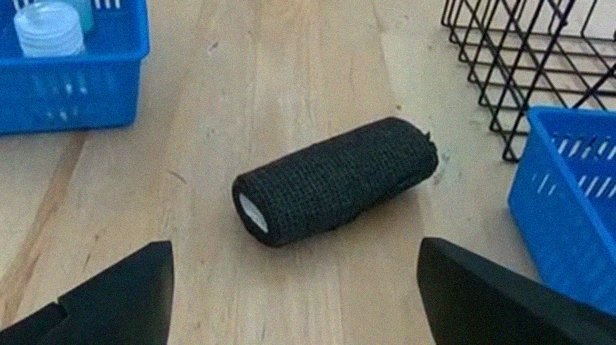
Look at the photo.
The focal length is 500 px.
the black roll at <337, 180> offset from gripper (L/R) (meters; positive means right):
+0.03
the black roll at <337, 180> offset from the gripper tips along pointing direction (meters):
0.12
